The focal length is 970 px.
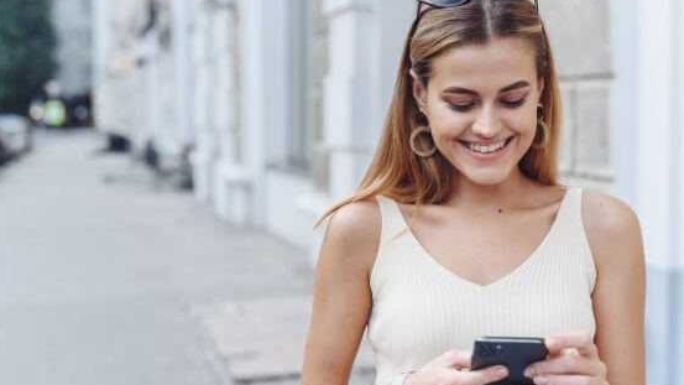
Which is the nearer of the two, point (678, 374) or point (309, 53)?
point (678, 374)

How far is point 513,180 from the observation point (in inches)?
78.2

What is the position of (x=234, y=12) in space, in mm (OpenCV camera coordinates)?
(-1472, -2453, 13285)

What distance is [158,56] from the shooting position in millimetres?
25388

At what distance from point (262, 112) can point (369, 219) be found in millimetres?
10143

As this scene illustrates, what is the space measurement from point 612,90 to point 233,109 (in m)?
9.62

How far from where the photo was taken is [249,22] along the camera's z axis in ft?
40.3

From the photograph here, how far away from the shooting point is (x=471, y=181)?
196 centimetres

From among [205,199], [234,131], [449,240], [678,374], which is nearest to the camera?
[449,240]

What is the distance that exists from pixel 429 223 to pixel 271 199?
33.2 feet

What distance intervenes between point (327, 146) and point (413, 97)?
21.8ft

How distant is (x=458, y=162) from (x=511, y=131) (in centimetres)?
12

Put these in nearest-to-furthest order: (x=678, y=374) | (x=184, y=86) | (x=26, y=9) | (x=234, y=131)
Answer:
(x=678, y=374)
(x=234, y=131)
(x=184, y=86)
(x=26, y=9)

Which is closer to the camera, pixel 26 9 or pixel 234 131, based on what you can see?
pixel 234 131

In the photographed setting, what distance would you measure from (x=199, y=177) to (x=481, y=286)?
15.4 metres

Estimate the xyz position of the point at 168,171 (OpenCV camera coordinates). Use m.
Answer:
(-3.57, -0.43, 20.02)

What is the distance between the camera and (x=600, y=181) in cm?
459

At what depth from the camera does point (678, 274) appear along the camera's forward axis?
396 centimetres

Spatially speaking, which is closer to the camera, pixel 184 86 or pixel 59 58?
pixel 184 86

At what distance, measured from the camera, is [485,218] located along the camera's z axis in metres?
1.95

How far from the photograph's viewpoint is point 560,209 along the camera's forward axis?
1.93 metres

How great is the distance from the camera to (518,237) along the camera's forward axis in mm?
1916

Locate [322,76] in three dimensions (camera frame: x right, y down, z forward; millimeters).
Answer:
(-189, -1108, 9248)
